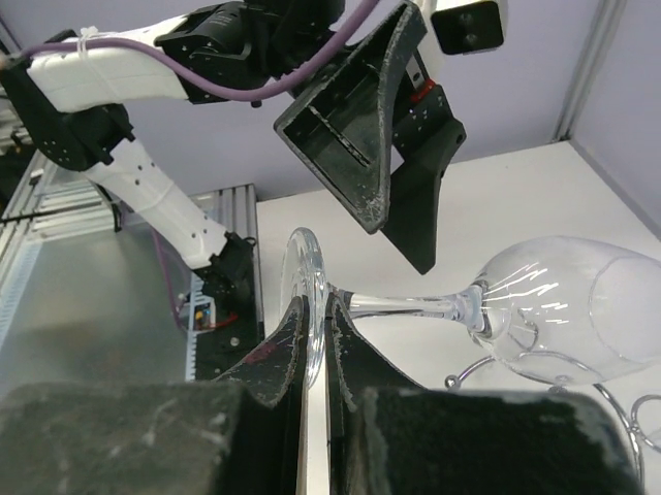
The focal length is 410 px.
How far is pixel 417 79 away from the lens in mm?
268

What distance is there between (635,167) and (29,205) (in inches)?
51.69

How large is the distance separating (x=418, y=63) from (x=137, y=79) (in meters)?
0.25

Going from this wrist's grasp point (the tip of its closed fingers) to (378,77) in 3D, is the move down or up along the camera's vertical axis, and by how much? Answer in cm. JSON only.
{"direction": "up", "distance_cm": 11.6}

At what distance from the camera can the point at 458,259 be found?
0.72m

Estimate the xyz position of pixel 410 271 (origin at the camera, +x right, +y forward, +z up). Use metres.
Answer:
(0.141, 0.715, -0.037)

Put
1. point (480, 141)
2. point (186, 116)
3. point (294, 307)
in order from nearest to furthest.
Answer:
point (294, 307), point (186, 116), point (480, 141)

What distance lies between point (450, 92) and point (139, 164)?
621 mm

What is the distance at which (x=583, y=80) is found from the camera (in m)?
0.83

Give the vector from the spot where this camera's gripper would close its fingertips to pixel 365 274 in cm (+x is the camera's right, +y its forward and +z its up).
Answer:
(6.5, 57.4, -2.2)

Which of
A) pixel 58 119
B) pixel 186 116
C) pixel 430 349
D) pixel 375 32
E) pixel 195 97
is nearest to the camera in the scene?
pixel 375 32

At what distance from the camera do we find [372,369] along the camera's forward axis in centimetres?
8.3

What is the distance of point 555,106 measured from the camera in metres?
0.89

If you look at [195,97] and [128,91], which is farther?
[128,91]

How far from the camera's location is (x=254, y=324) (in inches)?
26.57

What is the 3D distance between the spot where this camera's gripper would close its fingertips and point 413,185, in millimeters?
184

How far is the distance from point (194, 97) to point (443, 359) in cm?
48.8

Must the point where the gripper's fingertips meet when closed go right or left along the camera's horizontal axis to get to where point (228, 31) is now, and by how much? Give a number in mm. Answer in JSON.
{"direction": "left", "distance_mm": 73}

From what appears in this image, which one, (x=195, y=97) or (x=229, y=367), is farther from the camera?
(x=229, y=367)

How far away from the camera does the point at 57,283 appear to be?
78.8 centimetres

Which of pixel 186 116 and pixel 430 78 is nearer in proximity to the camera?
pixel 430 78

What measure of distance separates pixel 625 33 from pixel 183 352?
962 millimetres

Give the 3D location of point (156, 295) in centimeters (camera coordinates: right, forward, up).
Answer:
(-32.1, 74.3, -8.2)

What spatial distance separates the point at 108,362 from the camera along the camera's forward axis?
0.66m

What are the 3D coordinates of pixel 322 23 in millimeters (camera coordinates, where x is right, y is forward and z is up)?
(-5, 278, 158)

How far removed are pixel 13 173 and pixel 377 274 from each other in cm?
112.1

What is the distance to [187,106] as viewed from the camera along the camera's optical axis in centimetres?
75.8
